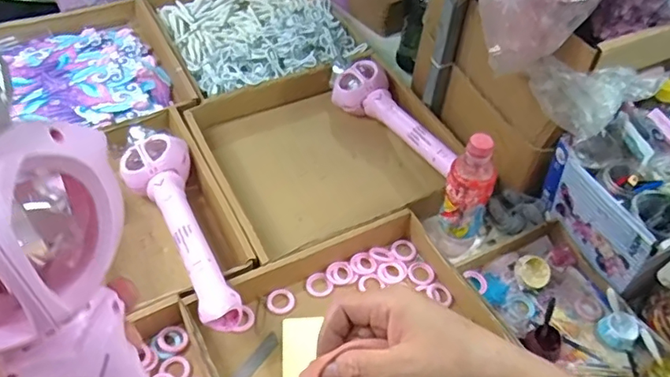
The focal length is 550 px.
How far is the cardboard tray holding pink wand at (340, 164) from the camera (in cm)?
91.2
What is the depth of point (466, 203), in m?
0.716
